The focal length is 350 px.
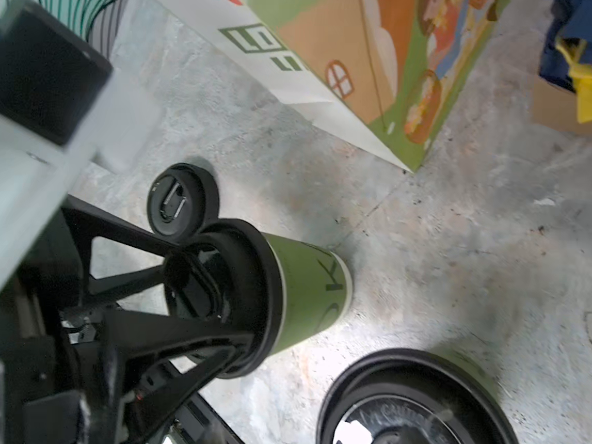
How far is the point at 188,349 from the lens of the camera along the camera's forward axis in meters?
0.144

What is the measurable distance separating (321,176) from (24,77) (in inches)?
9.10

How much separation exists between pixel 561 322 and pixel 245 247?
196mm

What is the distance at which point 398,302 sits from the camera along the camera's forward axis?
26.0 centimetres

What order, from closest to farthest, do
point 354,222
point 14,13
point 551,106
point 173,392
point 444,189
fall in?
point 14,13 → point 173,392 → point 551,106 → point 444,189 → point 354,222

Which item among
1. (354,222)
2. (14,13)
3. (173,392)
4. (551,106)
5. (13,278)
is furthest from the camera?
(354,222)

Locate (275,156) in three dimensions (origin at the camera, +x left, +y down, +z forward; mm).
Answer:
(19, -58, 345)

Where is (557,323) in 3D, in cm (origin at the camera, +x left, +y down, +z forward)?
(-16.2, 5.9, 20.6)

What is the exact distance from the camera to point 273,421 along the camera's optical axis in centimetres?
30.5

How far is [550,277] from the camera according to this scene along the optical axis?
8.34 inches

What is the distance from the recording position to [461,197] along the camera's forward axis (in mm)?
247

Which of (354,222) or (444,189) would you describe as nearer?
(444,189)

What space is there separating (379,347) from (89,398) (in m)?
0.201

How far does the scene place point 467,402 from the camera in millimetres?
130

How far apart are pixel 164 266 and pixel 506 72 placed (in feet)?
0.847

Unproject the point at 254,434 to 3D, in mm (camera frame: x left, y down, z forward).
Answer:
(38, 186, 314)

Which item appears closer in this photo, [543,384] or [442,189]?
[543,384]

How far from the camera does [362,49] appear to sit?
168 mm

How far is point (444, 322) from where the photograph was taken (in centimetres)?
24.1

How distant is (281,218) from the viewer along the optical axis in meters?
0.331

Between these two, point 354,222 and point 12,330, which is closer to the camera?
point 12,330

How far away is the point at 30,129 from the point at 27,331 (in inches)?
2.33

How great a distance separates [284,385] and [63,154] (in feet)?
0.833
